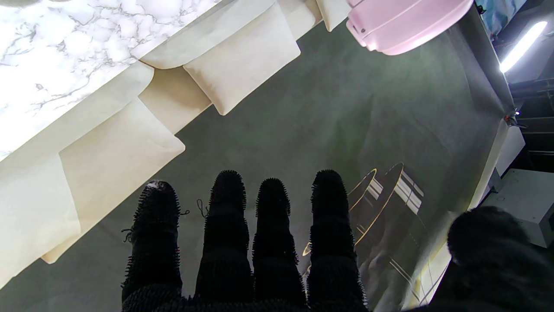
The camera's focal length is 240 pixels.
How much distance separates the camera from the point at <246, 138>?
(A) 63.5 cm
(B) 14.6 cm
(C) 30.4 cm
(A) 63.5 cm
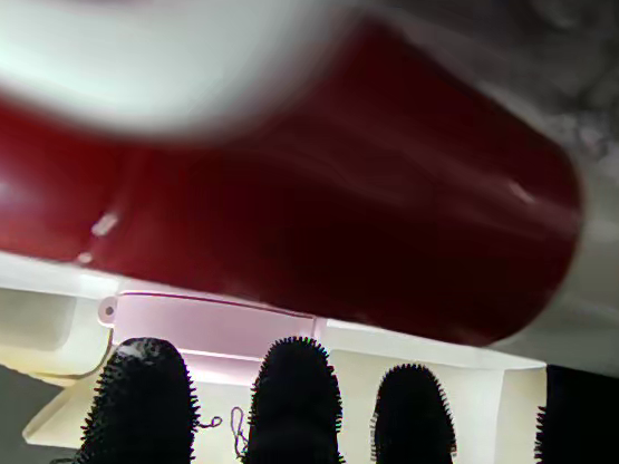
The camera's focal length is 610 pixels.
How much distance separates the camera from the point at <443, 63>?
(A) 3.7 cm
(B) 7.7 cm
(B) 7.7 cm
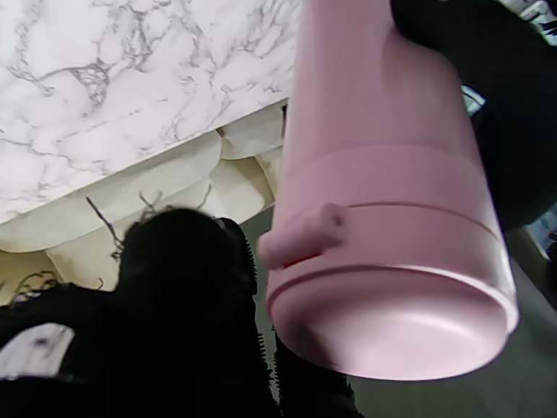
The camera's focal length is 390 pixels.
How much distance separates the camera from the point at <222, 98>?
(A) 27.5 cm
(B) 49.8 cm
(B) 49.8 cm
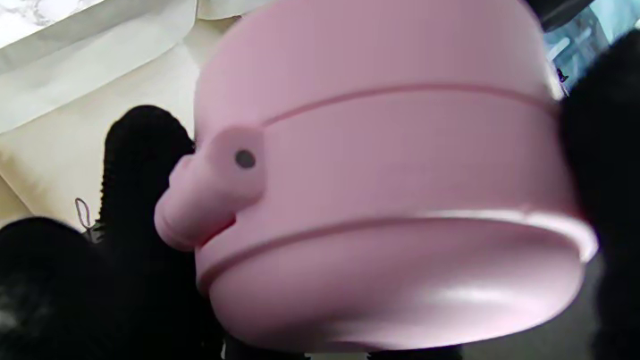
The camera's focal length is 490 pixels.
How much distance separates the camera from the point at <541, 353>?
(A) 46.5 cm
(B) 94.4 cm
(B) 94.4 cm
